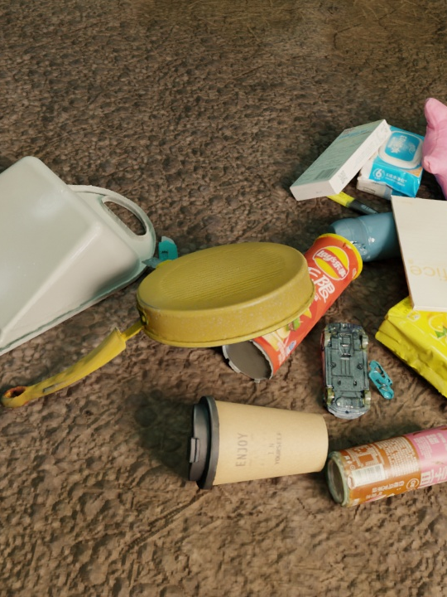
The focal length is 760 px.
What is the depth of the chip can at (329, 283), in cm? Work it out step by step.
Edge pixels: (351, 242), (237, 372)
Real size parallel to the image plane ≈ 20.9 cm
Size in pixels = sqrt((351 - 237)^2 + (372 - 242)^2) = 173 px
Distance = focal length * real size / size in pixels = 760 * 20.9 / 173 = 91.8 cm
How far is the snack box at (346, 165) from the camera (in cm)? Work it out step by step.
Edge pixels: (382, 119), (304, 199)
Real size parallel to the image plane ≈ 16.1 cm
Size in pixels = sqrt((382 - 304)^2 + (199 - 119)^2) = 112 px
Distance = focal length * real size / size in pixels = 760 * 16.1 / 112 = 109.3 cm
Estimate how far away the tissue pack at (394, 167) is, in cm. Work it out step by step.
Edge pixels: (405, 130), (383, 198)
Real size parallel to the image plane ≈ 10.7 cm
Size in pixels = sqrt((405 - 383)^2 + (198 - 130)^2) = 71 px
Distance = focal length * real size / size in pixels = 760 * 10.7 / 71 = 114.5 cm
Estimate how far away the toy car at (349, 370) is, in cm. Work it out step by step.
Edge pixels: (344, 323), (348, 419)
Real size parallel to the image plane ≈ 11.2 cm
Size in pixels = sqrt((348 - 344)^2 + (419 - 323)^2) = 96 px
Distance = focal length * real size / size in pixels = 760 * 11.2 / 96 = 88.7 cm
